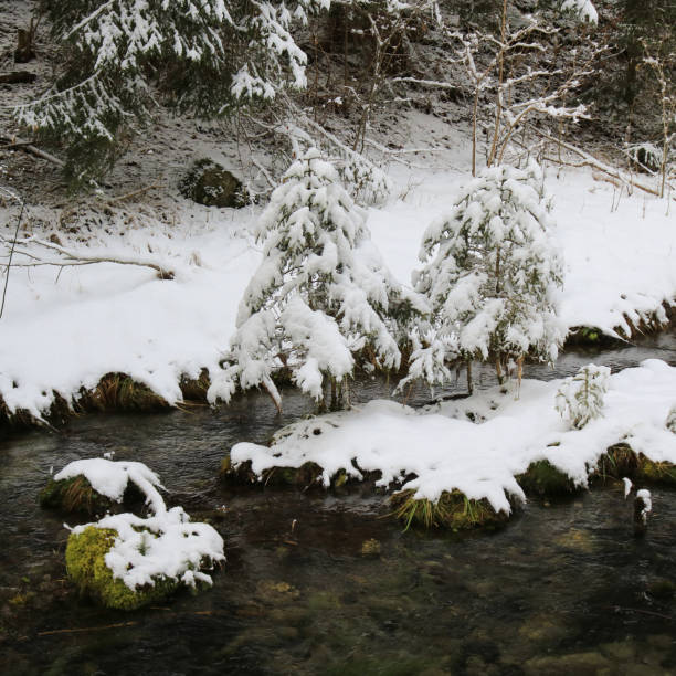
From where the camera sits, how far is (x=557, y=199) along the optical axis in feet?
51.0

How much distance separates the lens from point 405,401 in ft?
22.4

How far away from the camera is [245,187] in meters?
13.5

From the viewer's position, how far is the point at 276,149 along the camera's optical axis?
549 inches

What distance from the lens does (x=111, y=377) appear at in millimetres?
8008

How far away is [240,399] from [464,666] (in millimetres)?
5273

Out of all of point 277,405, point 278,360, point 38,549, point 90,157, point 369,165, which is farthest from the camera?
point 369,165

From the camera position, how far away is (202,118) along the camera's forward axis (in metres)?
11.8

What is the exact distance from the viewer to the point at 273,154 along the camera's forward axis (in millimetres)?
14383

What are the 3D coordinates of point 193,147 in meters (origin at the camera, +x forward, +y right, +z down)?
(15.48, -3.52, -4.66)

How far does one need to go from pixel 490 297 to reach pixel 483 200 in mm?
1023

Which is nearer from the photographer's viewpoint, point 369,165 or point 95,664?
point 95,664

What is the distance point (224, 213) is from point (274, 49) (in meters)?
4.29

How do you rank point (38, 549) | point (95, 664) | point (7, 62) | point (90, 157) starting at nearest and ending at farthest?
point (95, 664) < point (38, 549) < point (90, 157) < point (7, 62)

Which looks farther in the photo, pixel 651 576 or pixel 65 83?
pixel 65 83

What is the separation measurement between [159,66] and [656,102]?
42.7 feet

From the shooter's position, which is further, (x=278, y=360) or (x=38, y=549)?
(x=278, y=360)

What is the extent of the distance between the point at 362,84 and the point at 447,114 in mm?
3862

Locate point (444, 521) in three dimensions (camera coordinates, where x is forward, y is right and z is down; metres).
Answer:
(5.05, 0.85, 1.47)

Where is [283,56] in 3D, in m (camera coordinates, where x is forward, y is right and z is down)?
(10.89, -0.94, -4.84)

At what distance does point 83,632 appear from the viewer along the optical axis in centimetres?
392

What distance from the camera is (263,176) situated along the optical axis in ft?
49.5

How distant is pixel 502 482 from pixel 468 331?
5.30ft
